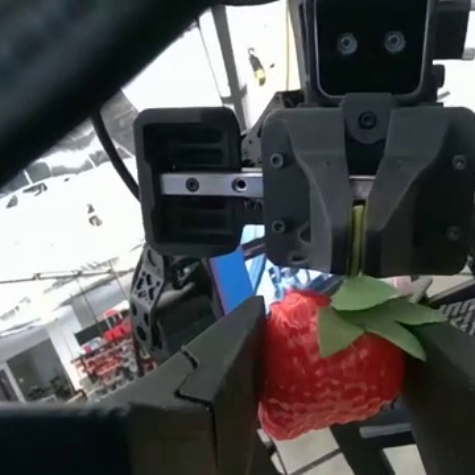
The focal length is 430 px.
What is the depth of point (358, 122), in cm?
16.8
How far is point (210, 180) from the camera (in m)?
0.176
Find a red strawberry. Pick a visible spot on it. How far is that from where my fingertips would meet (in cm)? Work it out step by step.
Where the fingertips would meet: at (328, 315), depth ≈ 11.0 cm
Red strawberry: at (325, 391), depth ≈ 9.1 cm
Ahead = object depth - fingertip depth = 9.1 - 11.0 = -1.9 cm
Right of the fingertips ≈ -0.2 cm
Down from the fingertips ≈ 1.3 cm
Straight-line distance = sqrt(ahead^2 + right^2 + down^2) = sqrt((-1.9)^2 + (-0.2)^2 + 1.3^2) = 2.3 cm
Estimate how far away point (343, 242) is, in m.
0.098
